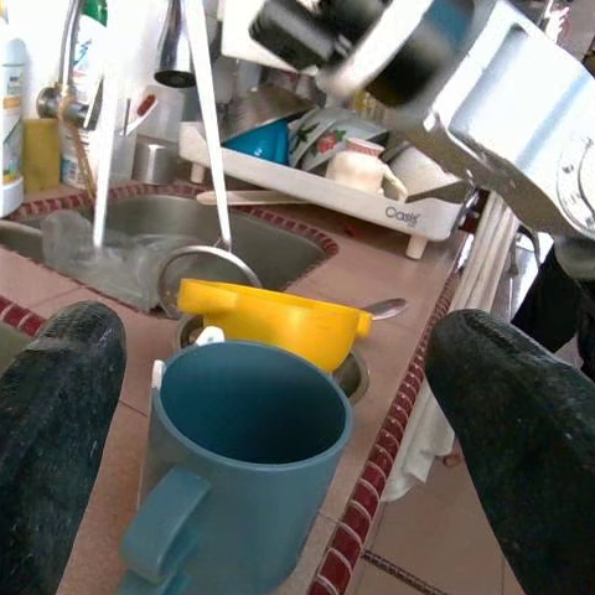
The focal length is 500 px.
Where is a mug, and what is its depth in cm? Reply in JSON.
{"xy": [249, 428], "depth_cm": 25.4}
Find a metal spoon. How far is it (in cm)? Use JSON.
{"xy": [387, 309], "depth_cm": 42.3}
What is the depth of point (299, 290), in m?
0.542
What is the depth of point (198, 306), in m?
0.317
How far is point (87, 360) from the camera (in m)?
0.079
